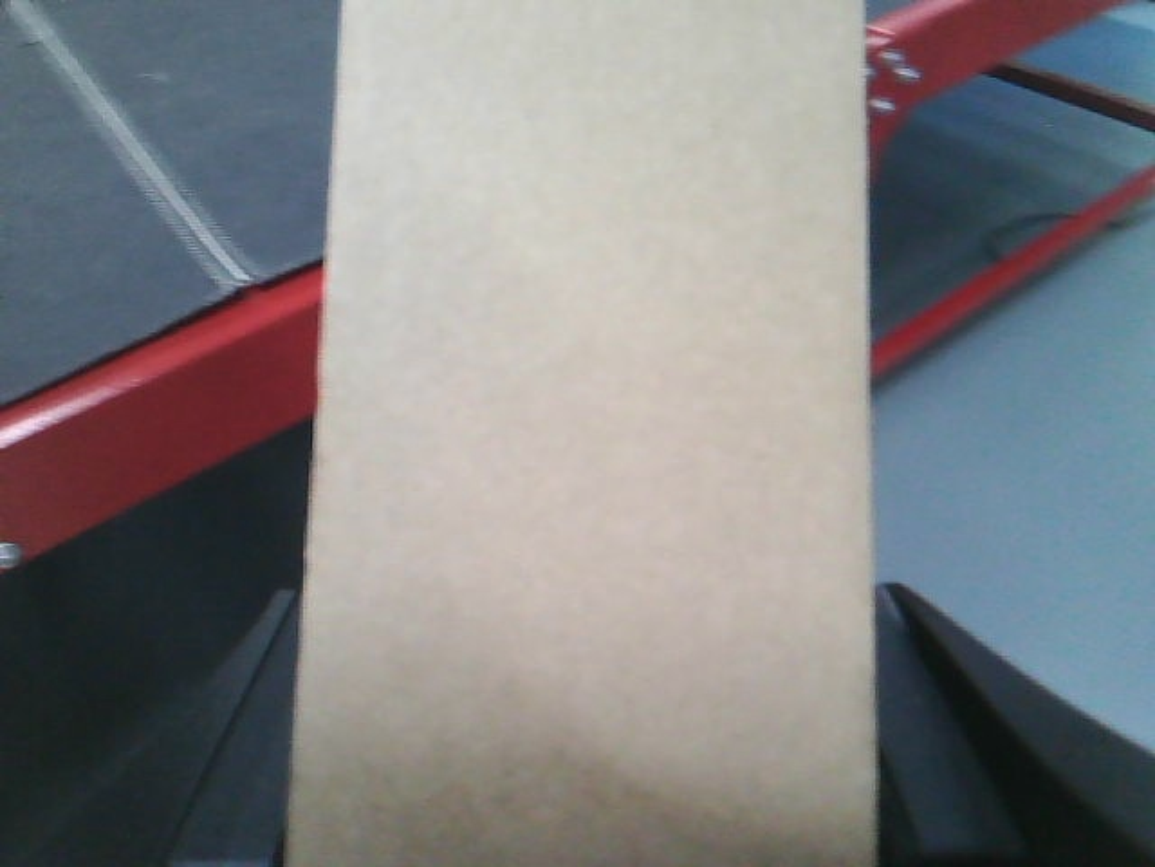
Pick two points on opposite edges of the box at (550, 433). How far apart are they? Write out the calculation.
Actual size ≈ 5.1 cm
Edge pixels: (316, 433), (868, 433)
Size in pixels = 868 - 316 = 552 px
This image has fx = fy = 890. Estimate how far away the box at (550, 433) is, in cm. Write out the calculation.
Depth = focal length · actual size / size in pixels = 890 · 5.1 / 552 = 8.2 cm
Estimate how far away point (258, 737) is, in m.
0.083
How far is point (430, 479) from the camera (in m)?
0.082
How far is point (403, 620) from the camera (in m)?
0.080
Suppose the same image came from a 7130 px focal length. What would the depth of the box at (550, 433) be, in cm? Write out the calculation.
Depth = focal length · actual size / size in pixels = 7130 · 5.1 / 552 = 65.9 cm
